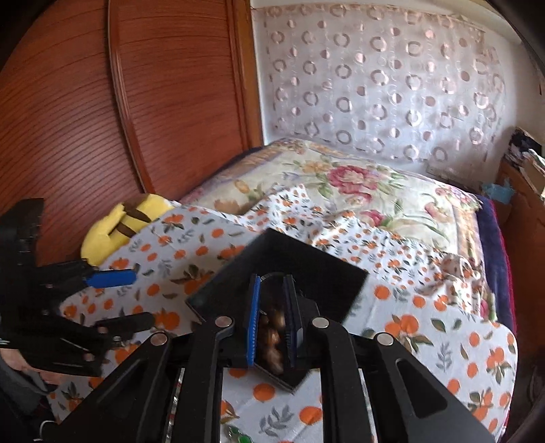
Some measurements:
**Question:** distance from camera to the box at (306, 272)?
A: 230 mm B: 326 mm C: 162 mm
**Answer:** A

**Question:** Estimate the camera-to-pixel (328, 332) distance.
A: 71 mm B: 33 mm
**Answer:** A

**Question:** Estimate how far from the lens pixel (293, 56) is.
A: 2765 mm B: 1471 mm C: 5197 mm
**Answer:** B

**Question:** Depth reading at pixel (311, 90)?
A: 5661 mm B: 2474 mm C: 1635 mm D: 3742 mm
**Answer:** C

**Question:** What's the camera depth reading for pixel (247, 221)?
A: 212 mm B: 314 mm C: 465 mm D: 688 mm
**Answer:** D

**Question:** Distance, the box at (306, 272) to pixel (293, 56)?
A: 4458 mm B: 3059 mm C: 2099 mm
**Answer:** C

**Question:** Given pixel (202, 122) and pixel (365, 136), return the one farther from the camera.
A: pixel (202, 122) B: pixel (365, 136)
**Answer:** B

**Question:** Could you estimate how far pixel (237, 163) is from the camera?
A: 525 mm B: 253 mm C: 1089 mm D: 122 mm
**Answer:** C

